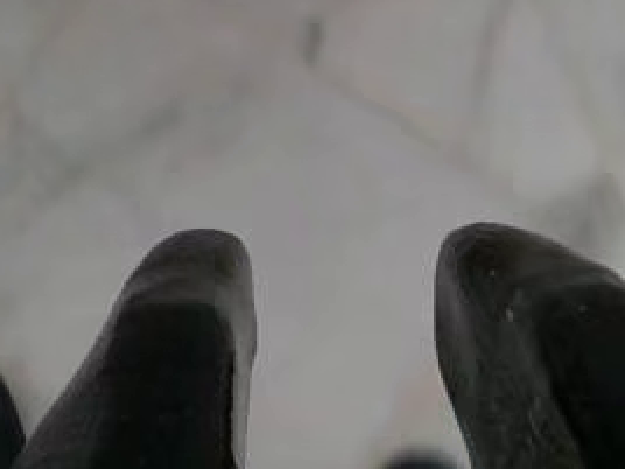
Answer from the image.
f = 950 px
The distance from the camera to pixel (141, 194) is 69.6 centimetres.
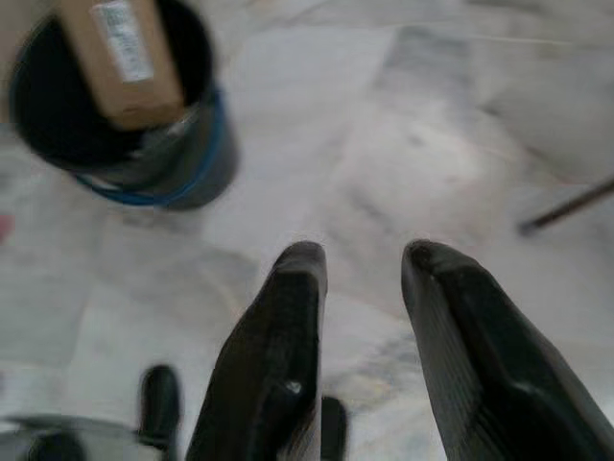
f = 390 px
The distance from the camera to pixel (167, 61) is 55.5 centimetres.
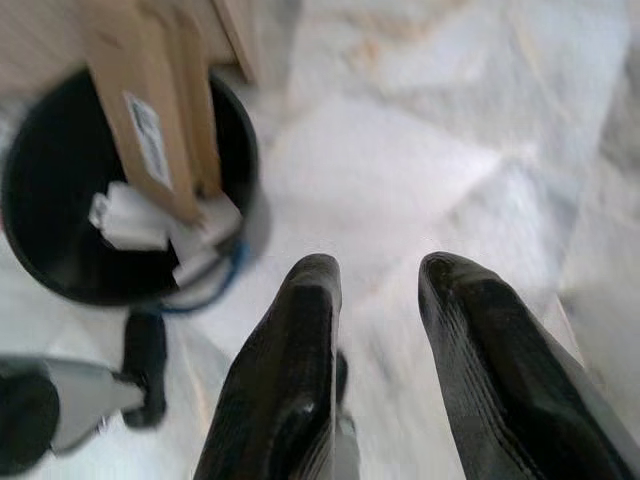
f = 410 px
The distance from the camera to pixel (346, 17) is 73.2 centimetres.
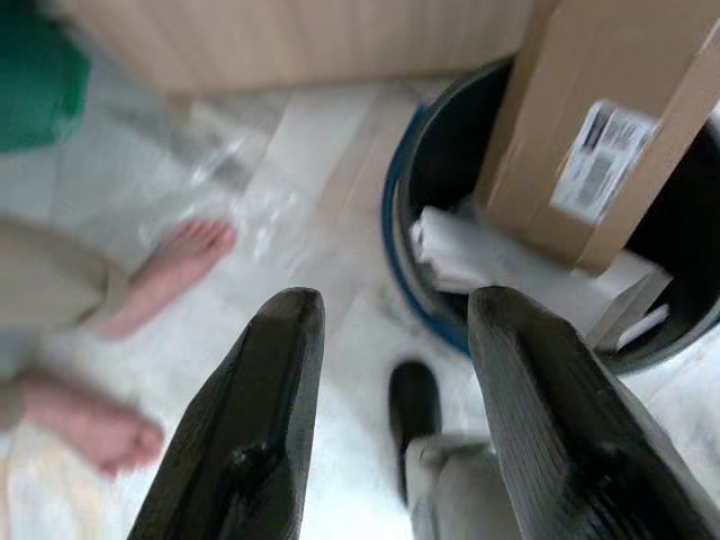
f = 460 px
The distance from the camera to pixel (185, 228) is 66.6 centimetres.
